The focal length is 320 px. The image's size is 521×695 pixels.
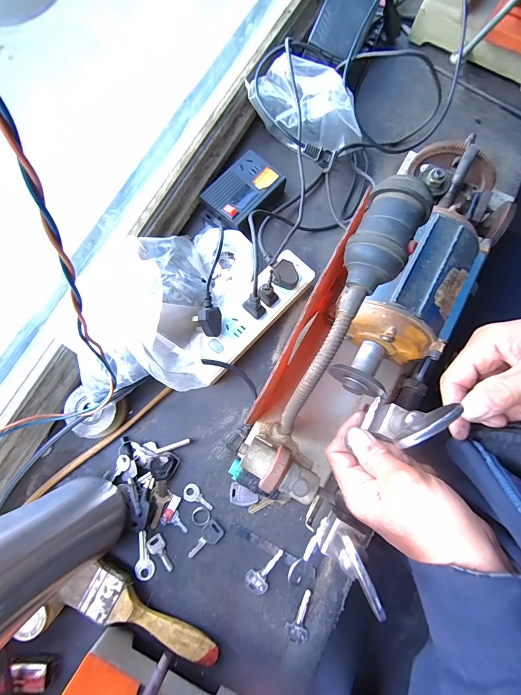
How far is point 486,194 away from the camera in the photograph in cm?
33.7

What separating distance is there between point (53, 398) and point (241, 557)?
0.902 ft

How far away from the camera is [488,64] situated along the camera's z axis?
0.473 meters

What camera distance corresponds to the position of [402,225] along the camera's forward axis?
19.4 cm

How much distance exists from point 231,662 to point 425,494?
0.295m

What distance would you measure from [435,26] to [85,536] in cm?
77.8

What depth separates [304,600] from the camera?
35.1 cm

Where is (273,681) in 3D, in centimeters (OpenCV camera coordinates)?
(1.3, 34.5, 33.6)

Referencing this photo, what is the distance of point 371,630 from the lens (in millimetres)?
1005

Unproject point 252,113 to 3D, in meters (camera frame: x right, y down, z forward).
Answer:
(-0.011, -0.317, 0.439)

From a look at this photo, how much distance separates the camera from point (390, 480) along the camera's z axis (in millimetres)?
231

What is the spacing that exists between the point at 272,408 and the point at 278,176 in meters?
0.302

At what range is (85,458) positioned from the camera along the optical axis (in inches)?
14.87

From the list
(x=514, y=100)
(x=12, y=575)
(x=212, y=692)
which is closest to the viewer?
(x=12, y=575)

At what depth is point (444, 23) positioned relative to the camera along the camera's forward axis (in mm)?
461

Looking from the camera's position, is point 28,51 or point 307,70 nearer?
point 307,70

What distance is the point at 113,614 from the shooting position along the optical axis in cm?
33.1

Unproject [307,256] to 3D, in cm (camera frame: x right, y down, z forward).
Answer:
(6.4, -12.6, 44.6)

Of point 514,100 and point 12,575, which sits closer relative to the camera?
point 12,575

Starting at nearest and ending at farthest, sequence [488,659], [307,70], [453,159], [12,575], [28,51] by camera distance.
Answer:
[488,659], [12,575], [453,159], [307,70], [28,51]

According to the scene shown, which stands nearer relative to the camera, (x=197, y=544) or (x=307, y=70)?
(x=197, y=544)

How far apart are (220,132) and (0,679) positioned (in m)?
0.642
